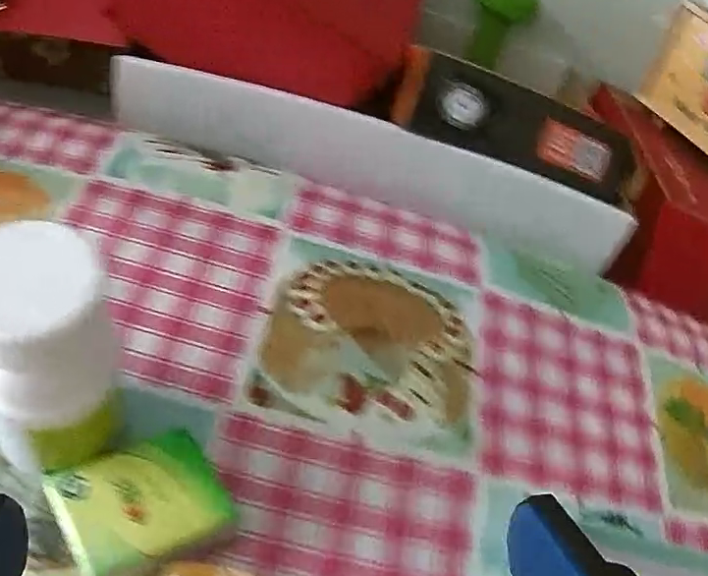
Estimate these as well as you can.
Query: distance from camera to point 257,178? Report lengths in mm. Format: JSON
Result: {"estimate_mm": 375}
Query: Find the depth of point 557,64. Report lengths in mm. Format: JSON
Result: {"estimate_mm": 654}
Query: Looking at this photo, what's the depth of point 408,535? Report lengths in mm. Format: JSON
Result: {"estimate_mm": 247}
